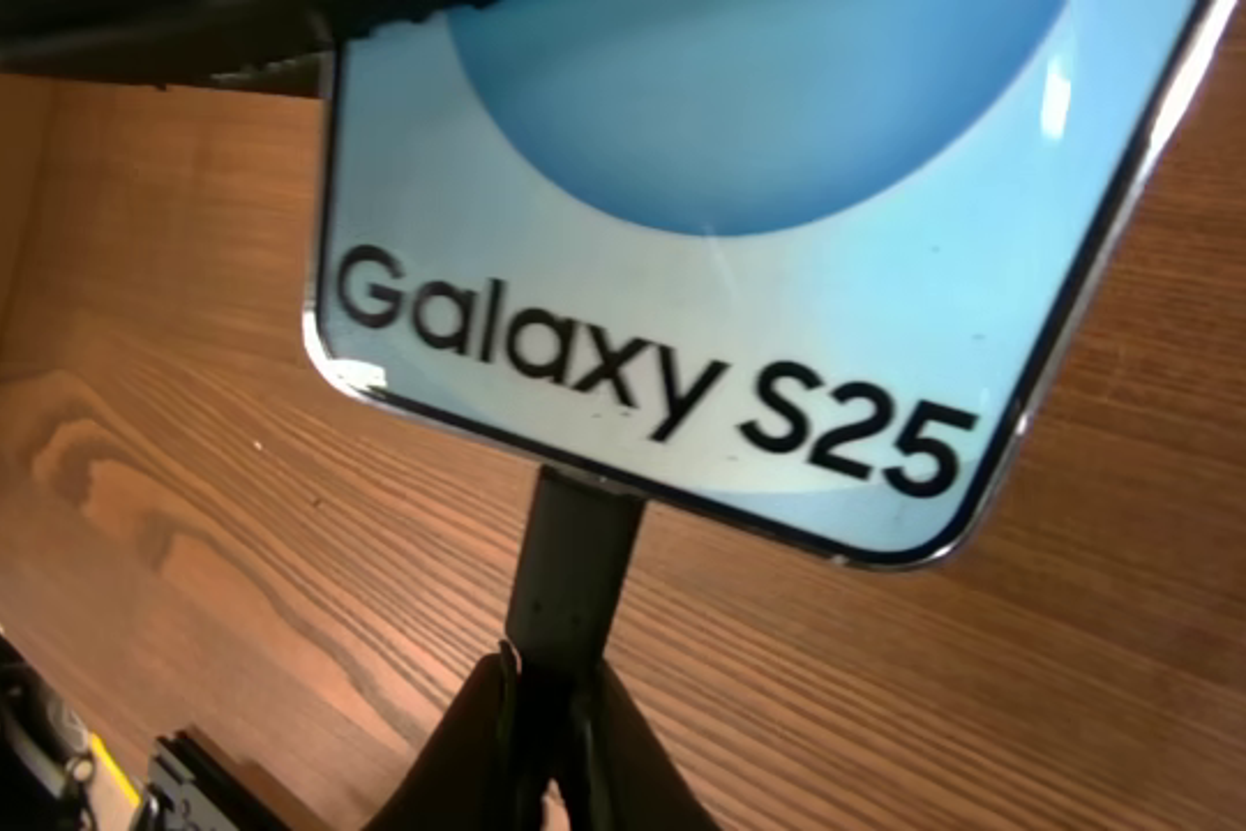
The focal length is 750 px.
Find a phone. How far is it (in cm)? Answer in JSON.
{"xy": [725, 222], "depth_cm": 6.3}
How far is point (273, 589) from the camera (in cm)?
45.8
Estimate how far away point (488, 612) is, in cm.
36.9
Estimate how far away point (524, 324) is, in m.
0.073
